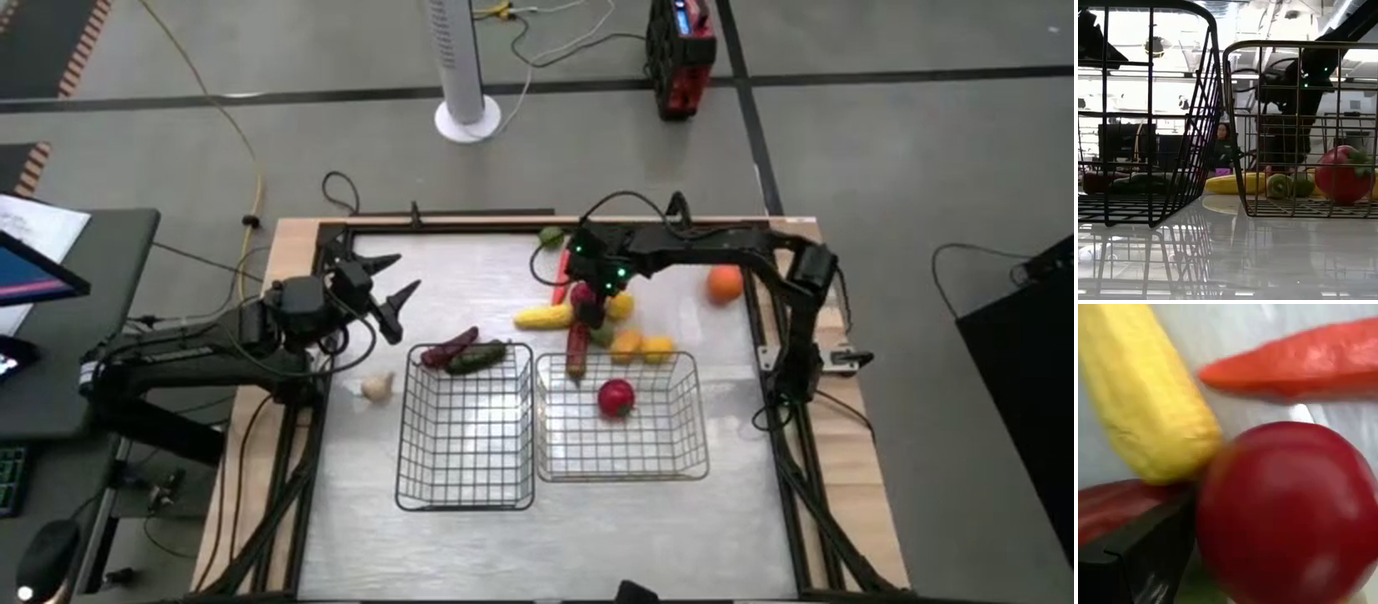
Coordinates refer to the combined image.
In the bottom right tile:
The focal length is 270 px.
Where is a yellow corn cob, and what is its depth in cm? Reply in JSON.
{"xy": [1143, 395], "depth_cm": 10.3}
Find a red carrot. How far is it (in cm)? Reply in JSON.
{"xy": [1368, 358], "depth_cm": 11.6}
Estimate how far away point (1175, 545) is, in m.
0.083
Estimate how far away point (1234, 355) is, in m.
0.132
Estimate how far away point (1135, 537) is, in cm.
6.6
